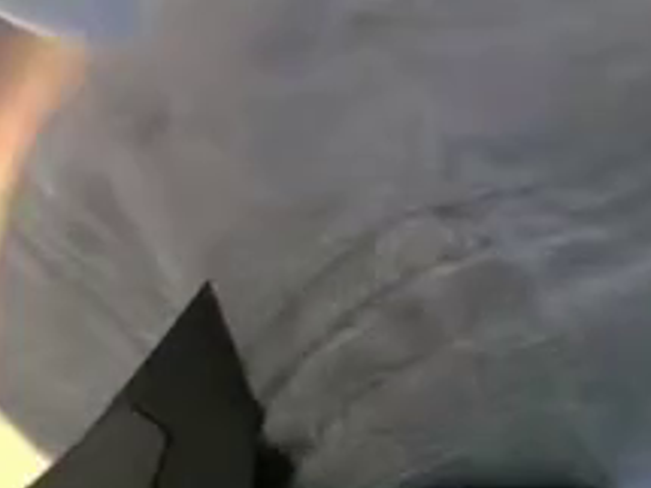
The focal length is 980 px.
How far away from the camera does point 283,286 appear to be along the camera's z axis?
0.086 m

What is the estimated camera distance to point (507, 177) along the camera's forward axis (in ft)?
0.288

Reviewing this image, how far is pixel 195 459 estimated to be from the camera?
0.203 feet

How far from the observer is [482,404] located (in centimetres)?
7.2

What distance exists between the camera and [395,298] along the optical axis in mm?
82

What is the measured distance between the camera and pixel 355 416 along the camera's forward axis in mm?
74

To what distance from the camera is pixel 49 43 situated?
0.339 metres

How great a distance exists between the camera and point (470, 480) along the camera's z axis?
6.3 centimetres
